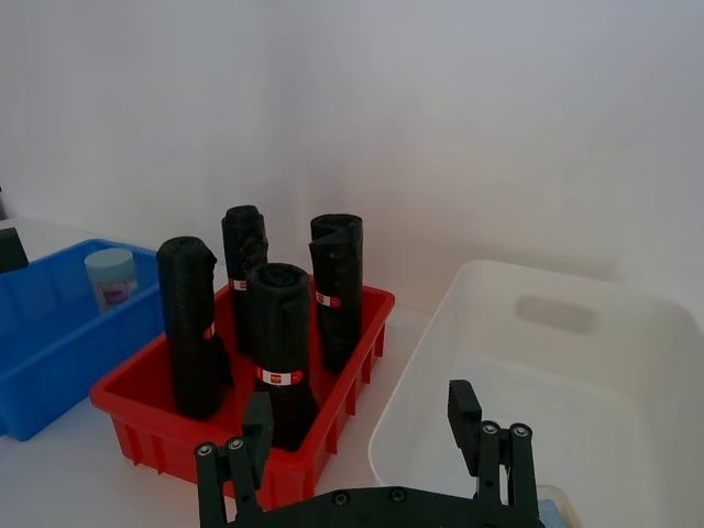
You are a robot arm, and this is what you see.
- 80 cm: is point x=515, y=76 farther than that from the camera? (yes/no)
- No.
- Can you tell me which is farther away, point x=121, y=47 or point x=54, y=444? Use a full sentence.
- For point x=121, y=47 versus point x=54, y=444, the deeper object is point x=121, y=47.
- Of point x=294, y=470 and point x=234, y=230, which one is farther from the camera? Use a full sentence.
- Of the two, point x=234, y=230 and point x=294, y=470, the farther is point x=234, y=230.
- Between point x=254, y=334 and point x=461, y=230, which is nearer the lens? Use a full sentence.
- In this photo, of point x=461, y=230 and point x=254, y=334, the one closer to the camera is point x=254, y=334.
